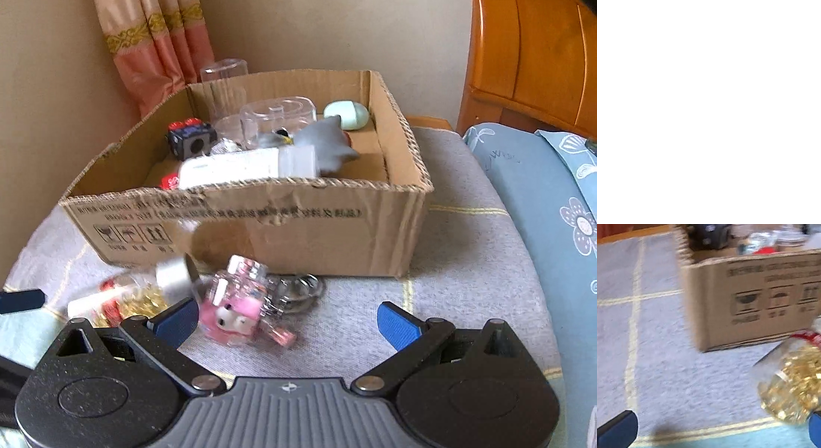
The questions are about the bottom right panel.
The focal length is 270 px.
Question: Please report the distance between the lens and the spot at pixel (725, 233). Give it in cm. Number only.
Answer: 27.4

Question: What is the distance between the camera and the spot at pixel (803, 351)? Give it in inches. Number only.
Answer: 5.8

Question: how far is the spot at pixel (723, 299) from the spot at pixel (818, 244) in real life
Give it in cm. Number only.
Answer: 9.2

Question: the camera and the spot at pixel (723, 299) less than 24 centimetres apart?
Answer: yes

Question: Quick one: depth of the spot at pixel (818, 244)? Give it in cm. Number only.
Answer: 18.8

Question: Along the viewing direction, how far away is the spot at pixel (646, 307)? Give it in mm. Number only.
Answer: 245

